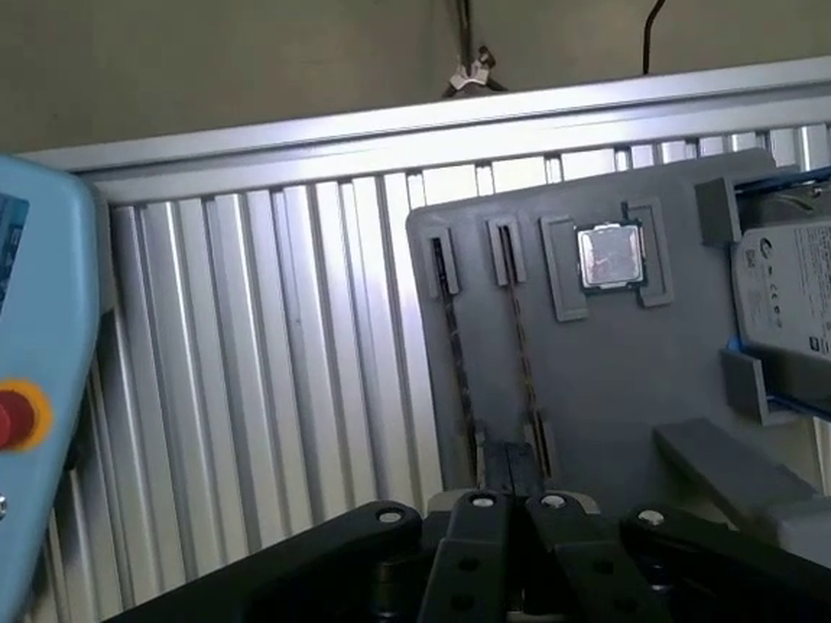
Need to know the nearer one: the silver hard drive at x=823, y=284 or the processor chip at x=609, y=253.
It's the silver hard drive.
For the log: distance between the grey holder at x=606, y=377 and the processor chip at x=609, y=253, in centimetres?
Close to 7.0 centimetres.
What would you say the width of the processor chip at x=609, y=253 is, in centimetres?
Something like 3.4 centimetres.
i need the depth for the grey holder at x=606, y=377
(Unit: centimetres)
31.9 centimetres from the camera.
